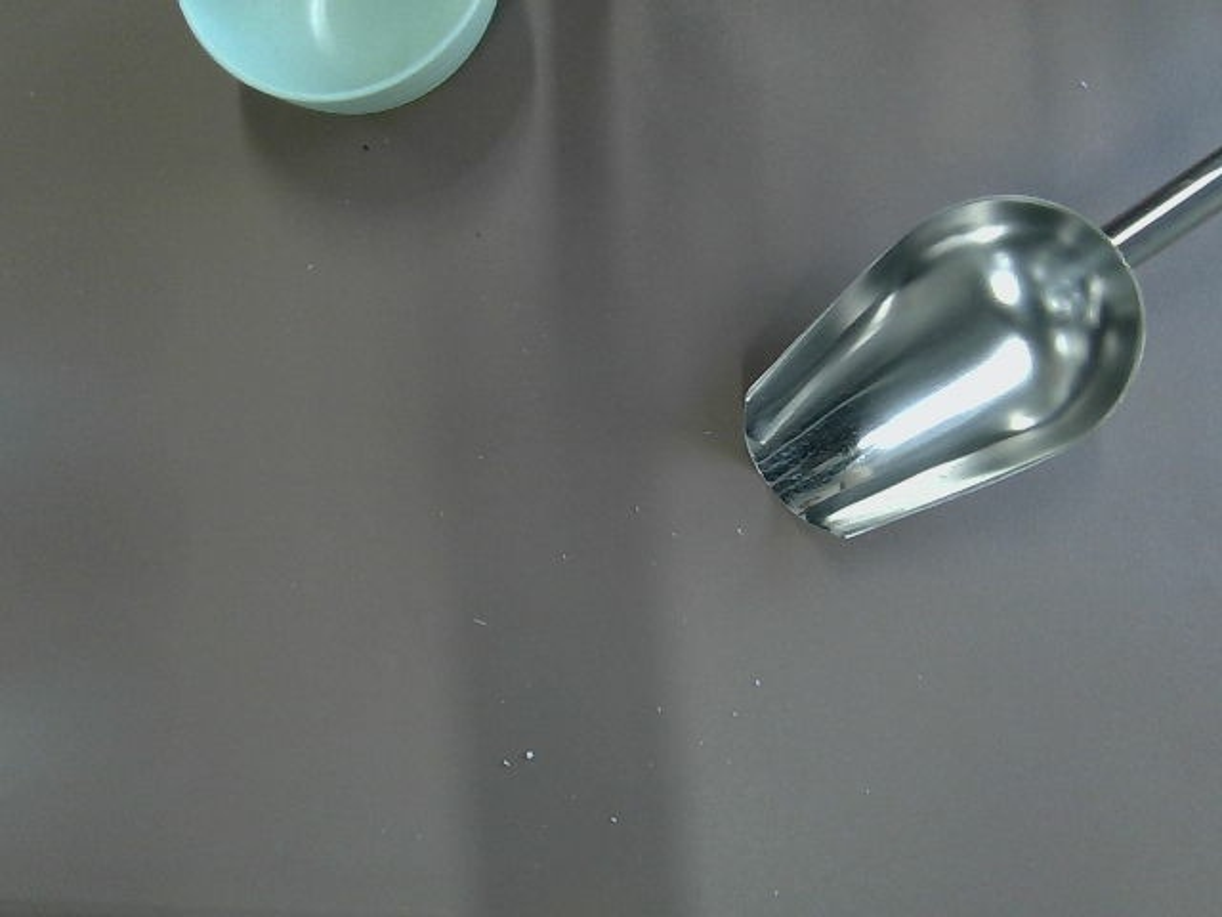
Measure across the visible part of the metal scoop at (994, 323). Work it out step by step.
Physical span ≈ 9.9 cm
Endpoints: (947, 210), (1050, 456)
Span in the image = sqrt((1050 - 947)^2 + (456 - 210)^2) = 267 px
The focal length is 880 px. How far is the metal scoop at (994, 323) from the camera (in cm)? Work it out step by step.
Depth = focal length * physical span / span in the image = 880 * 9.9 / 267 = 32.6 cm
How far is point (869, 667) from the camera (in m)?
0.360
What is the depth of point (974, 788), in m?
0.353
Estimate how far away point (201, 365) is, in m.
0.401
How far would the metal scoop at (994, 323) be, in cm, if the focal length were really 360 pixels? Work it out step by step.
Depth = focal length * physical span / span in the image = 360 * 9.9 / 267 = 13.3 cm
